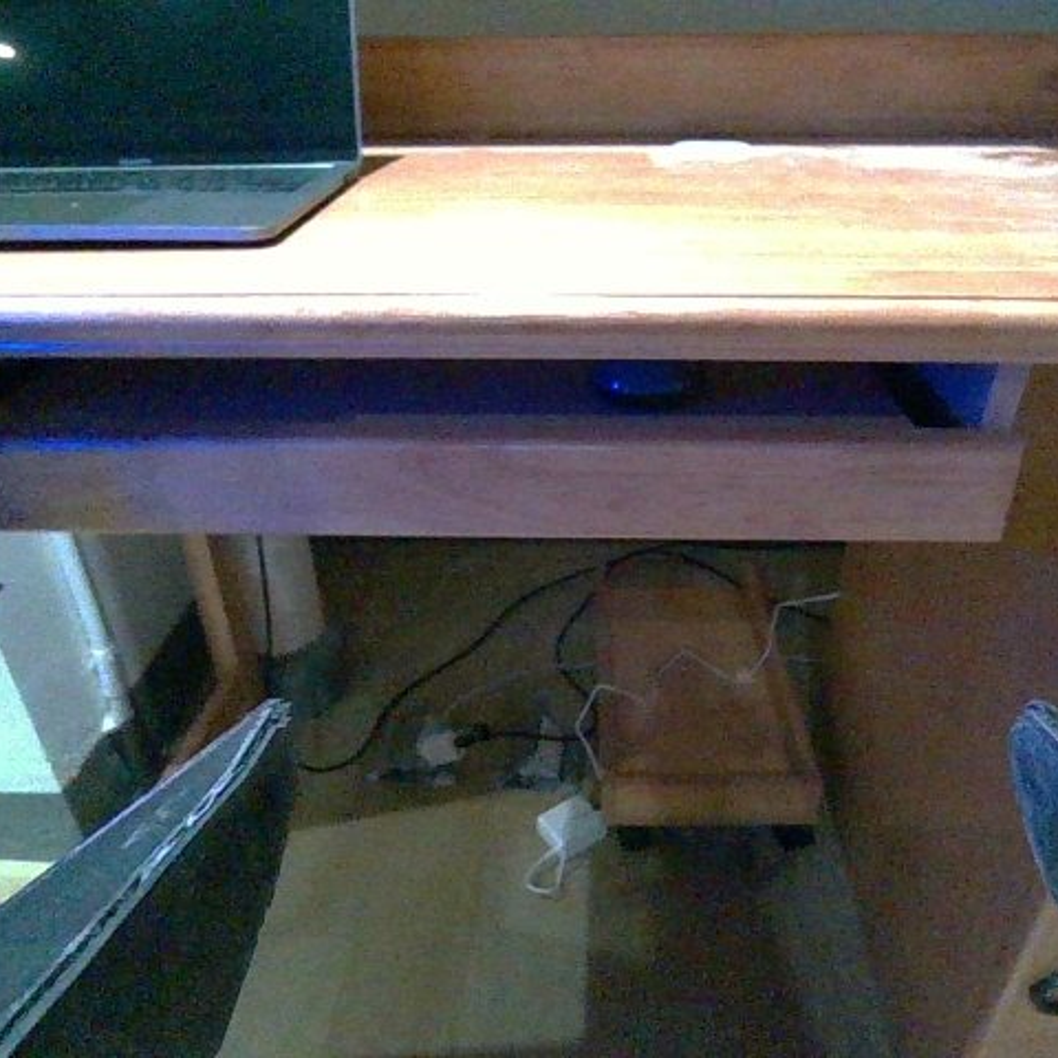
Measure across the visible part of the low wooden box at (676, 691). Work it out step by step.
Actual span: about 24.3 cm
Edge pixels: (591, 693), (798, 690)
Apparent span = sqrt((798 - 591)^2 + (693 - 690)^2) = 207 px
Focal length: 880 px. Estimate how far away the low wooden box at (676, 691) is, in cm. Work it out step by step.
Depth = focal length * actual span / apparent span = 880 * 24.3 / 207 = 103.3 cm
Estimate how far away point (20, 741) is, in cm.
88.7
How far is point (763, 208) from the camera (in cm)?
51.2
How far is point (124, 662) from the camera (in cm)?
97.1
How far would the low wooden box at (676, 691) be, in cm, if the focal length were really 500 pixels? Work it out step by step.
Depth = focal length * actual span / apparent span = 500 * 24.3 / 207 = 58.7 cm
